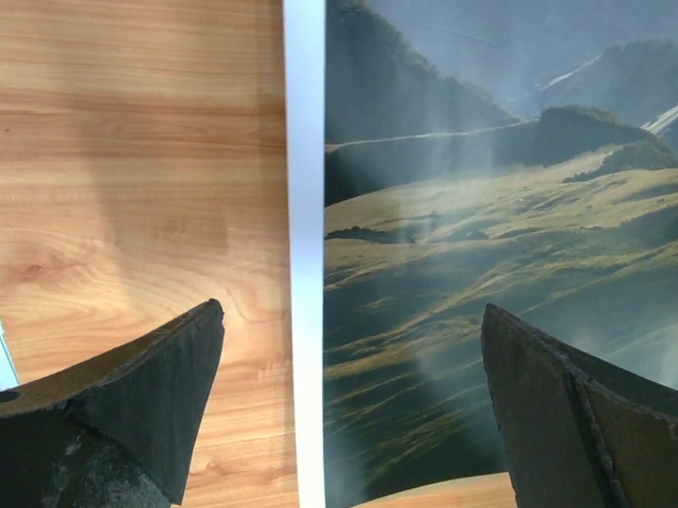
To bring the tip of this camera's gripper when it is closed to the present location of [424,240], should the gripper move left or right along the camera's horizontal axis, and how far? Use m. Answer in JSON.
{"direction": "right", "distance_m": 0.031}

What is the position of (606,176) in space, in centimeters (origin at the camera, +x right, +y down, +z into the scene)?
(11.1, -3.2, 18.4)

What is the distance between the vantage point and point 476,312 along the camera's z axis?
8.07 inches

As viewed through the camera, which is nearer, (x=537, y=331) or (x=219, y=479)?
(x=537, y=331)

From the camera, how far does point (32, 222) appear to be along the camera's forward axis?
160mm

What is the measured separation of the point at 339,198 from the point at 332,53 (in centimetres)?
5.0

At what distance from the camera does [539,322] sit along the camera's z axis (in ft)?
0.702

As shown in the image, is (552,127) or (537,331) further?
(552,127)

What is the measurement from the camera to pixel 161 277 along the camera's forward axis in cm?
17.6

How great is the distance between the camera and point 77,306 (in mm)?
176

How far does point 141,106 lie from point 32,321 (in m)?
0.094

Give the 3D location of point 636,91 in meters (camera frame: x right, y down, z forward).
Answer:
(0.114, -0.062, 0.170)

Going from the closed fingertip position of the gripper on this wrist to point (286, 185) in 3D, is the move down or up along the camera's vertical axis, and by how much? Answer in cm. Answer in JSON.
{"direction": "up", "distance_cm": 4.4}

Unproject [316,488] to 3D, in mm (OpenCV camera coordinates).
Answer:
(-12, 122, 236)

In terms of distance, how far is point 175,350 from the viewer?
10.9 cm

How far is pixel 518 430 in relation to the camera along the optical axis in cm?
11.3

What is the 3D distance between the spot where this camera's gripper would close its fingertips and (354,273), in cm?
3.9

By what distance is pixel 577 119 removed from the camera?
6.74 inches

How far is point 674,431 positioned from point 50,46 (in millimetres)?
174

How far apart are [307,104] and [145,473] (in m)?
0.115

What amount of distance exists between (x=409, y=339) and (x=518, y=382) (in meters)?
0.093

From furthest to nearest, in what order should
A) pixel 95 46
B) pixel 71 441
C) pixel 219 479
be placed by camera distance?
pixel 219 479
pixel 95 46
pixel 71 441

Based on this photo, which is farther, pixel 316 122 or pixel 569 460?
pixel 316 122

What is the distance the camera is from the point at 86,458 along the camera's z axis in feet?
0.240

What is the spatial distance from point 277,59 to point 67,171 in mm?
79

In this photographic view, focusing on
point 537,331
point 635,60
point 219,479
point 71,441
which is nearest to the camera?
point 71,441

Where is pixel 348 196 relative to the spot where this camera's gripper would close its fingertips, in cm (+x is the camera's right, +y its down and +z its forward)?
(0.0, -4.0, 2.2)
